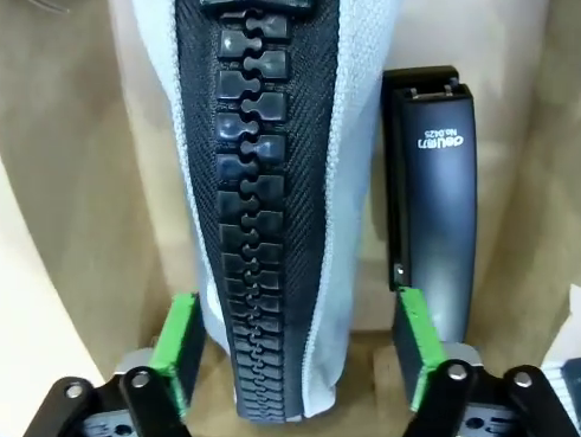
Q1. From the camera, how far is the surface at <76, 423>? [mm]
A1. about 87 millimetres

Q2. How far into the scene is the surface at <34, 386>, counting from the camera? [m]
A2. about 0.163 metres

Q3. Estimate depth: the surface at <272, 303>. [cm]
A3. about 11.2 centimetres

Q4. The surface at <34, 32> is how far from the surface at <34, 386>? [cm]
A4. about 15.1 centimetres

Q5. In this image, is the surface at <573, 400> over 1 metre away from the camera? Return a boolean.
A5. false

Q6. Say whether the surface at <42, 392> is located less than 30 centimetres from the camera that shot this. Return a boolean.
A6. true

